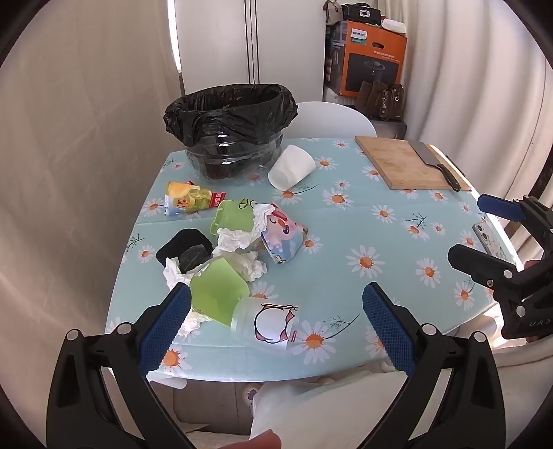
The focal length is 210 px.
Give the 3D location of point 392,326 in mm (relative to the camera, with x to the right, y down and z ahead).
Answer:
(50, 44, 74)

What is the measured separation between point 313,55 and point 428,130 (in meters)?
0.899

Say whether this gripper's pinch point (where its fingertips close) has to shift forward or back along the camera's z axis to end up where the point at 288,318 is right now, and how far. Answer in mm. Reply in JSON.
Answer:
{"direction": "forward", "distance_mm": 82}

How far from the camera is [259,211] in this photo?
30.3 centimetres

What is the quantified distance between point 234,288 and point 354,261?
0.196m

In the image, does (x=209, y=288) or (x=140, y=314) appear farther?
(x=140, y=314)

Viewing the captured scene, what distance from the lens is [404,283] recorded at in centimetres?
29.9

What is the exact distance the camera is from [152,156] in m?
0.825

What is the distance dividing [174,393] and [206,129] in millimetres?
1102

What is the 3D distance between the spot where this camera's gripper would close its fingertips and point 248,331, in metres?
0.121

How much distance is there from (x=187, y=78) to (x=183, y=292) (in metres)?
1.579

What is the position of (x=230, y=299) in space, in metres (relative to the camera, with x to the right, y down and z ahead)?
(-0.060, 0.098, 0.262)

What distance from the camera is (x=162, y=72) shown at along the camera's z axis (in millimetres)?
807

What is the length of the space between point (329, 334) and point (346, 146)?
52.9 centimetres

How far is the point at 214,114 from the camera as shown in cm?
31.2

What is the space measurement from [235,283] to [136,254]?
22.8 centimetres

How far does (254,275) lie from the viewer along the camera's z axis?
12.07 inches

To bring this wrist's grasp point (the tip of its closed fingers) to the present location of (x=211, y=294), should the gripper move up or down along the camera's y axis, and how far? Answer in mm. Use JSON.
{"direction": "down", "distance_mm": 49}

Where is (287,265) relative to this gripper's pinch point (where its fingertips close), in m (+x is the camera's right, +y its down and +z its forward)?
(0.019, 0.029, 0.202)

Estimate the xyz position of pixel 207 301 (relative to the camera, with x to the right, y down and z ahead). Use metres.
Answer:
(-0.080, 0.089, 0.228)

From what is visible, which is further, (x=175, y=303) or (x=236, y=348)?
(x=236, y=348)

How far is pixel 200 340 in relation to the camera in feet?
0.824

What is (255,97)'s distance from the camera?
0.480m

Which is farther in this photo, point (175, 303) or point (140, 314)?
point (140, 314)

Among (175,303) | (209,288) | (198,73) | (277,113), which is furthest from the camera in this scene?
(198,73)

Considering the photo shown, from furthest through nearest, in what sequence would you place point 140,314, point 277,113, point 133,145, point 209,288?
point 133,145 > point 277,113 > point 140,314 > point 209,288

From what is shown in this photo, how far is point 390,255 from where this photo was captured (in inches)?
13.24
